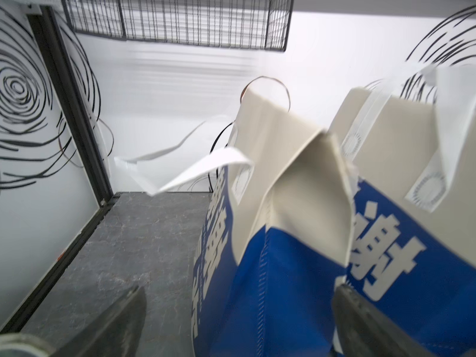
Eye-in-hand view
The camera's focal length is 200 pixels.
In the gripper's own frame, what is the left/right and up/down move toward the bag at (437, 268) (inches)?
right by 6, down by 1

